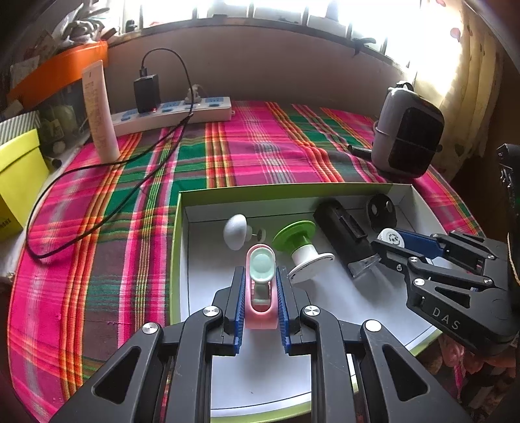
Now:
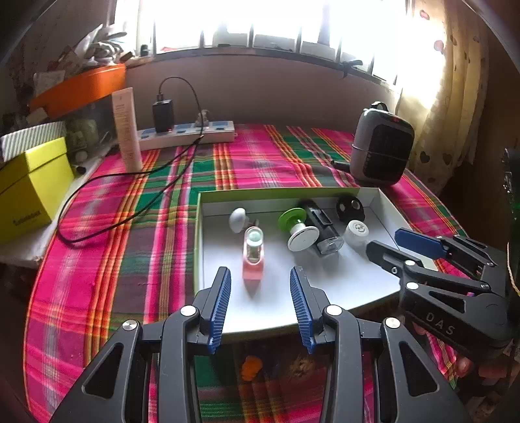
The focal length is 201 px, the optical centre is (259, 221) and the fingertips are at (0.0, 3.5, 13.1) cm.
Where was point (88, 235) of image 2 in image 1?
[55, 248]
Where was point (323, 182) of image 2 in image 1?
[343, 173]
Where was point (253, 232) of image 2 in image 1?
[258, 255]
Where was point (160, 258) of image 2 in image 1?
[132, 286]
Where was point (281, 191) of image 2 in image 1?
[293, 188]
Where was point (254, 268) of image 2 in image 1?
[264, 319]
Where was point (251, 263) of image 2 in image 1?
[258, 311]
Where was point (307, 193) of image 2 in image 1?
[327, 190]
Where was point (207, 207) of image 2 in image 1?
[192, 211]
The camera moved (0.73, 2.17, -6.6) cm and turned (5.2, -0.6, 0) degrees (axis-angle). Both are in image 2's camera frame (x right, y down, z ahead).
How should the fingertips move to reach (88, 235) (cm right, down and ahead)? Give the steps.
Same point in image 1: (55, 248)
Lens distortion: too large to triangulate
Estimated depth ≈ 18.8 cm
Right of the camera ≈ -22.1 cm
Down from the camera ≈ 1.8 cm
Offset = (right, down, depth) − fingertips = (-22.1, 1.8, 18.8) − (0.0, 3.5, 13.1) = (-22.1, -1.7, 5.7) cm
Would the fingertips close on that exact spot? no
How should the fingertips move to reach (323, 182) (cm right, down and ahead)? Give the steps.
Same point in image 1: (343, 173)
Lens distortion: too large to triangulate
Estimated depth ≈ 30.7 cm
Right of the camera ≈ 10.2 cm
Down from the camera ≈ -6.2 cm
Offset = (right, down, depth) − fingertips = (10.2, -6.2, 30.7) − (0.0, 3.5, 13.1) = (10.2, -9.7, 17.6) cm
Would the fingertips close on that exact spot? no
